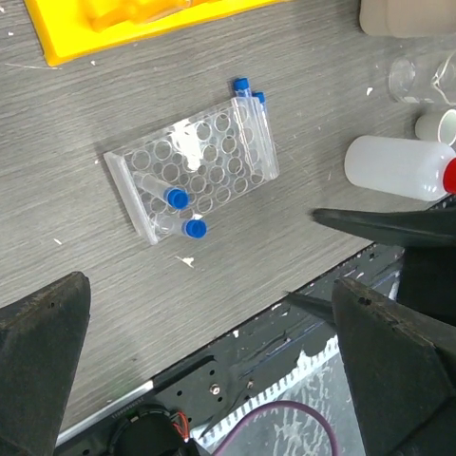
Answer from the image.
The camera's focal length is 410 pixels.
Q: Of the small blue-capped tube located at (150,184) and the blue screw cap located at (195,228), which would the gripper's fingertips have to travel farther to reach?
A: the small blue-capped tube
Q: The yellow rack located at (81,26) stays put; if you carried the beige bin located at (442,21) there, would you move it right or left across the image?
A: left
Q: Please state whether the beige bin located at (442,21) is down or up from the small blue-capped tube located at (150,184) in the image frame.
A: up
